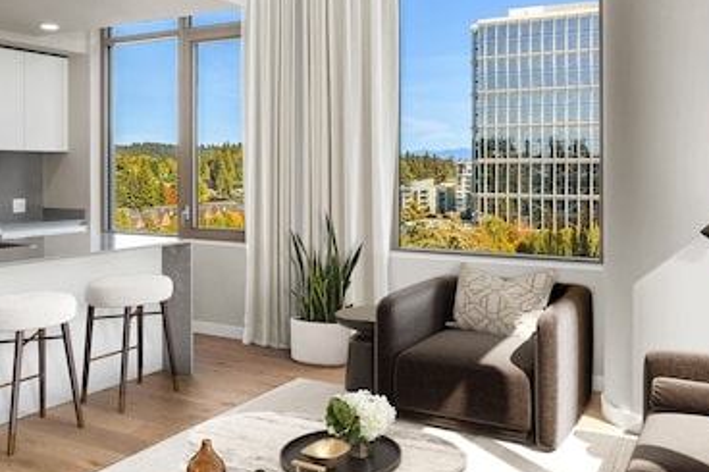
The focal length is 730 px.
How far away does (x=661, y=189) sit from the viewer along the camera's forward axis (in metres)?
3.61

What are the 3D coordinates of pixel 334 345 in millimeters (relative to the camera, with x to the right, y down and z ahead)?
(-136, 747, 5031)

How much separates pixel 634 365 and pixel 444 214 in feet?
5.76

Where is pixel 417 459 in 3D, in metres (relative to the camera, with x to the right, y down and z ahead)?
(0.21, 0.75, 2.47)

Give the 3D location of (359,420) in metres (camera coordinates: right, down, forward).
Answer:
(0.02, 0.60, 2.40)

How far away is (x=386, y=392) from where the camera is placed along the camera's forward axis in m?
3.85

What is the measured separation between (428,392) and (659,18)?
218 centimetres

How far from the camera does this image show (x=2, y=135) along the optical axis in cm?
622

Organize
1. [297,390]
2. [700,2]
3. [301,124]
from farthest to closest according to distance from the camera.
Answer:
1. [301,124]
2. [297,390]
3. [700,2]

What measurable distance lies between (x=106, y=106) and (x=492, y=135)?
3698 mm

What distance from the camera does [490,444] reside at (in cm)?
361

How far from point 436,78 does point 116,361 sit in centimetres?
280

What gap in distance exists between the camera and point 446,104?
16.4 ft

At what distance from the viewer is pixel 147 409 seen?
13.6 feet

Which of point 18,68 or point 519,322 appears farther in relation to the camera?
point 18,68

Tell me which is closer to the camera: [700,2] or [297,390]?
[700,2]

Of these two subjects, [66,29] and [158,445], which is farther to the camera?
[66,29]

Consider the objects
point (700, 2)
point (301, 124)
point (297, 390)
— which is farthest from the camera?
point (301, 124)

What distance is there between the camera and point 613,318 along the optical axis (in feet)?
12.7

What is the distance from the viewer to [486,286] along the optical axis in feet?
13.7

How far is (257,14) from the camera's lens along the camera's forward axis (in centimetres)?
546

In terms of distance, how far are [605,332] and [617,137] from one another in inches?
41.0

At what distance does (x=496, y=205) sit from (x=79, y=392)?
282 centimetres
